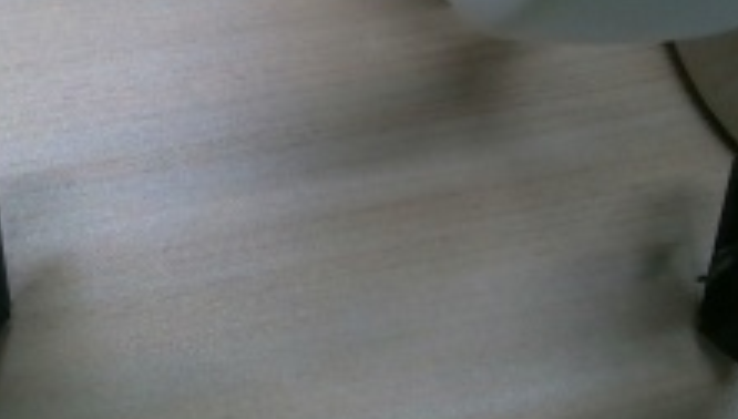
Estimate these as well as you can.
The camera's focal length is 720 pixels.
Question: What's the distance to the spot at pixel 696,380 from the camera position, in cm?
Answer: It's roughly 10.8cm from the lens.

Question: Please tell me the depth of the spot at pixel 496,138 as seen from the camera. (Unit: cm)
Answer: The depth is 11.5cm.

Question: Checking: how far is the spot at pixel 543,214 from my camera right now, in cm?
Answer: Close to 11.1cm.

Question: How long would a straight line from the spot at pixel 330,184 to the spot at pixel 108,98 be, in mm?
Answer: I'd say 40mm.

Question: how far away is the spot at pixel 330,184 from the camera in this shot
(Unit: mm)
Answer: Approximately 110mm.

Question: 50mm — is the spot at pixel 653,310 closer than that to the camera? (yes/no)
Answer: no

